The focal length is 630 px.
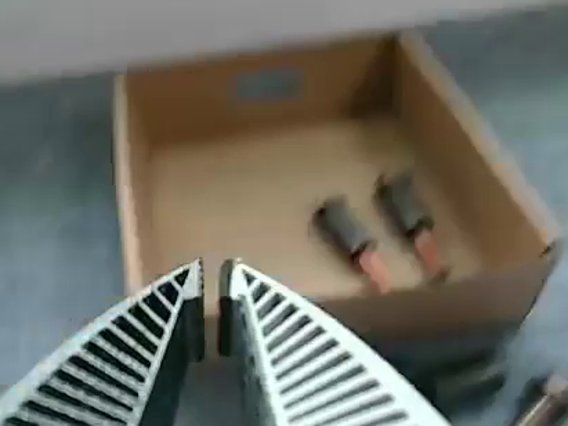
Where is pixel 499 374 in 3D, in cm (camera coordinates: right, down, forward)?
(10.4, 7.8, 32.1)

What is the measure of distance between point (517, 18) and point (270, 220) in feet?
0.98

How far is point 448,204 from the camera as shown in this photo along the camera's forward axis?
419 mm

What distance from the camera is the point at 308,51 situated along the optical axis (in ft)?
1.43

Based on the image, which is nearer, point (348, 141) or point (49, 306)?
point (49, 306)

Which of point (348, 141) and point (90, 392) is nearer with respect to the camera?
point (90, 392)

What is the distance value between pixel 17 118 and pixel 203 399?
11.52 inches

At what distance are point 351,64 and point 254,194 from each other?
0.383 ft

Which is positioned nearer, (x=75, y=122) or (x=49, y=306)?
(x=49, y=306)

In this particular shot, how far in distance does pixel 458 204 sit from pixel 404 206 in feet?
0.11

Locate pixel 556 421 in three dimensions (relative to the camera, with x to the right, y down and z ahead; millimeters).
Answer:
(127, 97, 313)

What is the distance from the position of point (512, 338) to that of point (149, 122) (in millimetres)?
278

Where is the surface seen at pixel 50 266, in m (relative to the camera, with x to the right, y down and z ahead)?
(-0.152, 0.035, 0.399)

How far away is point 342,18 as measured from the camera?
1.936ft

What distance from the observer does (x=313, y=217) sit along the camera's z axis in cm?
42.4

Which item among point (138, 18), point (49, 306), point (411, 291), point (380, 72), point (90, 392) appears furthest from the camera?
point (138, 18)

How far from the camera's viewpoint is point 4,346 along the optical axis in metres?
0.36

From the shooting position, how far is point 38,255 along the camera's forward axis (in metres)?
0.41

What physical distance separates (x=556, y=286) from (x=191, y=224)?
224mm

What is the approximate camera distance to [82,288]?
38.8cm

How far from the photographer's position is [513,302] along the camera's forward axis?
33.6 cm

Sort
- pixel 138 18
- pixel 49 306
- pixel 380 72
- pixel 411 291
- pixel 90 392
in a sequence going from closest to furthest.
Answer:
pixel 90 392
pixel 411 291
pixel 49 306
pixel 380 72
pixel 138 18

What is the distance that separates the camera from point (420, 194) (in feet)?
1.41
